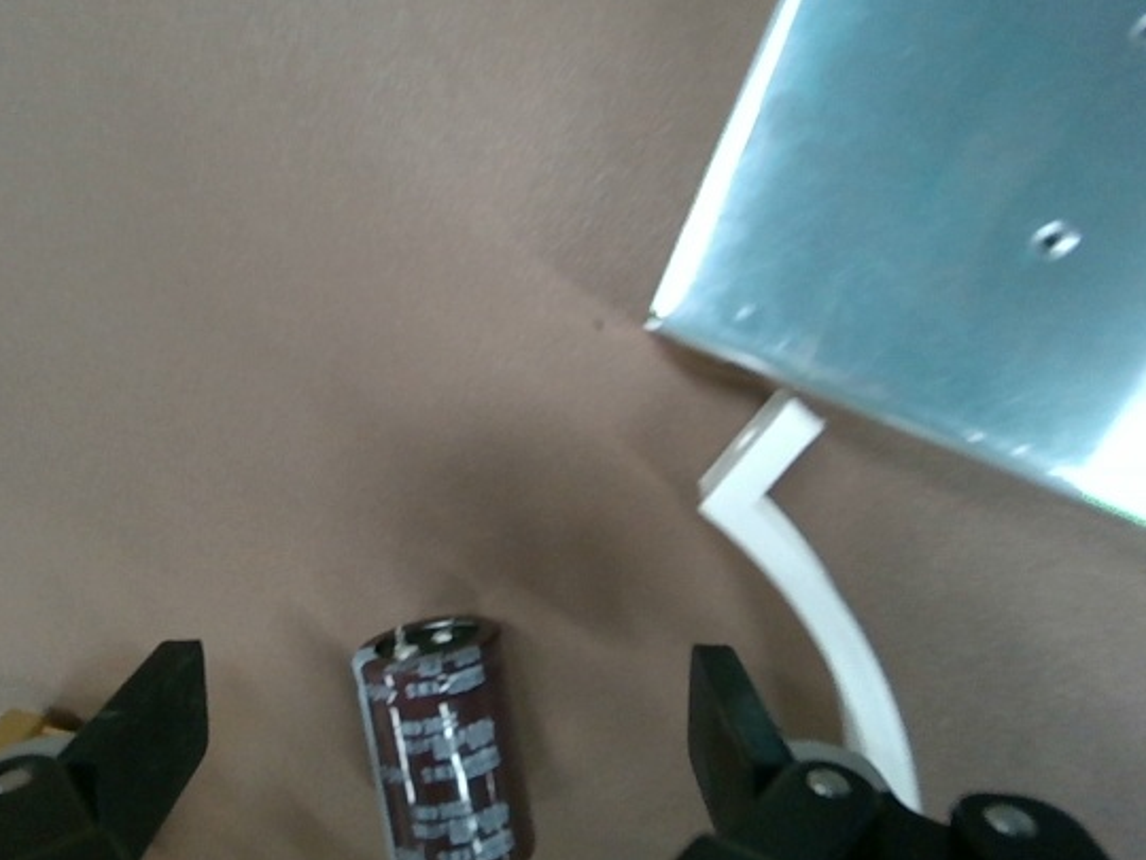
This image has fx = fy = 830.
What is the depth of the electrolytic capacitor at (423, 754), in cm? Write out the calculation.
Physical size: about 2.8 cm
Edges: (371, 763), (507, 742)
Apparent size = sqrt((507 - 371)^2 + (763 - 742)^2) = 138 px
Distance from the camera = focal length * physical size / apparent size = 830 * 2.8 / 138 = 16.8 cm
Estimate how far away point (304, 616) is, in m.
0.186
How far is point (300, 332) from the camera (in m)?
0.183
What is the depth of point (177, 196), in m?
0.187
